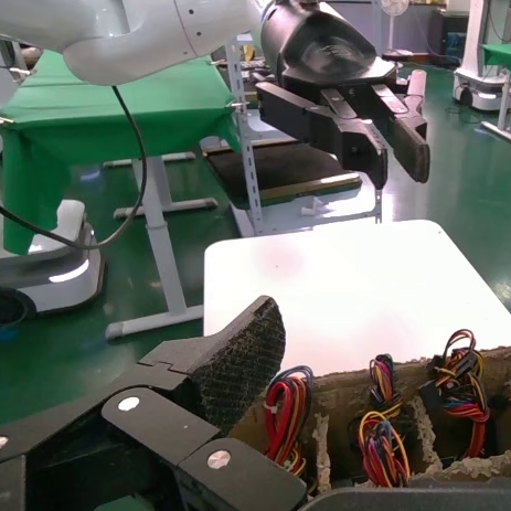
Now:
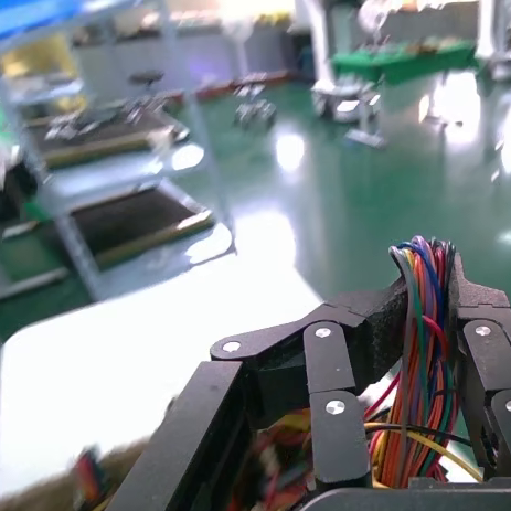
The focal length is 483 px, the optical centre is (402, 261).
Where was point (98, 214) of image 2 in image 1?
[261, 154]
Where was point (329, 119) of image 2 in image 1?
[466, 106]
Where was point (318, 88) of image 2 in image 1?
[461, 73]
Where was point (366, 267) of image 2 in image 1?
[488, 256]
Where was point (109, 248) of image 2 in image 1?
[270, 187]
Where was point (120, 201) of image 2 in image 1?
[279, 146]
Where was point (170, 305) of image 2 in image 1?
[346, 249]
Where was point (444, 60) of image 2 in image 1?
out of view
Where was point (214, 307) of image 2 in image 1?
[387, 260]
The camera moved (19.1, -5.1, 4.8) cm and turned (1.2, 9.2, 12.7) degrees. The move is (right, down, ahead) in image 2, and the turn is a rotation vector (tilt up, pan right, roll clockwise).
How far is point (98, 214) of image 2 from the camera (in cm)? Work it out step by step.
In image 1: (261, 154)
Lens distortion: small
With the camera's turn undone = (261, 154) rotated by (-1.2, -9.2, -12.7) degrees = (152, 202)
Shift in x = 152 - 98 = 54 px
Pixels from centre = 152 - 402 = -250 px
Depth = (focal length · move right - pixels from centre · move ahead) / shift = (483 · 19.1 - (-250) · 4.8) / 54 = (9225.3 - (-1200)) / 54 = 10425.3 / 54 = 193.1 cm
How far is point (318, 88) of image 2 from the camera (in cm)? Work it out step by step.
In image 1: (461, 73)
Lens distortion: small
With the camera's turn undone = (461, 73) rotated by (-1.2, -9.2, -12.7) degrees = (342, 85)
Shift in x = 342 - 318 = 24 px
Pixels from centre = 342 - 402 = -60 px
Depth = (focal length · move right - pixels from centre · move ahead) / shift = (483 · 19.1 - (-60) · 4.8) / 24 = (9225.3 - (-288)) / 24 = 9513.3 / 24 = 396.4 cm
